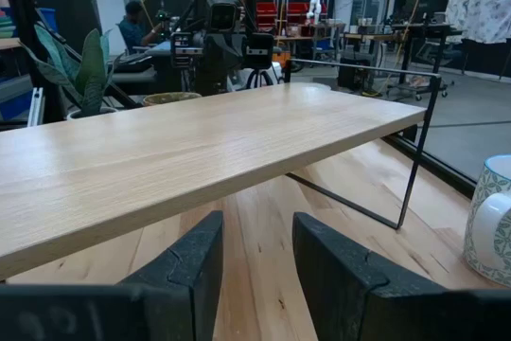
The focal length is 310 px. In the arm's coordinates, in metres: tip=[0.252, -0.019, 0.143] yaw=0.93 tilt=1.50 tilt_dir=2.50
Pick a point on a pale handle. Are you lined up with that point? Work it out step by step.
Pale handle: pixel (498, 205)
Going straight down, the gripper lands at: (256, 287)
Gap right in the picture ≈ 0.236 m
Gap up in the picture ≈ 0.151 m
Picture right, in the arm's axes = (cos(yaw), sin(yaw)) = (cos(0.93), sin(0.93)) = (0.598, 0.802)
Picture up, in the arm's axes = (-sin(yaw), cos(yaw)) = (-0.802, 0.598)
Move = gap right * picture right + gap up * picture up = 0.236 * (0.598, 0.802) + 0.151 * (-0.802, 0.598) = (0.020, 0.280) m
Target = tip + move = (0.252, -0.019) + (0.020, 0.280) = (0.272, 0.261) m
Length of the move = sqrt(0.020^2 + 0.280^2) = 0.281 m
Lined up (within 0.02 m)? 0.281 >= 0.02, so no
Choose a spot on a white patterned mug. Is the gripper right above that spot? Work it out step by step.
White patterned mug: pixel (496, 240)
Going straight down, the gripper lands at: (256, 287)
Gap right in the picture ≈ 0.238 m
Gap up in the picture ≈ 0.143 m
Picture right, in the arm's axes = (cos(yaw), sin(yaw)) = (cos(0.93), sin(0.93)) = (0.598, 0.802)
Picture up, in the arm's axes = (-sin(yaw), cos(yaw)) = (-0.802, 0.598)
Move = gap right * picture right + gap up * picture up = 0.238 * (0.598, 0.802) + 0.143 * (-0.802, 0.598) = (0.028, 0.276) m
Target = tip + move = (0.252, -0.019) + (0.028, 0.276) = (0.280, 0.257) m
Length of the move = sqrt(0.028^2 + 0.276^2) = 0.277 m
Lined up (within 0.02 m)? 0.277 >= 0.02, so no
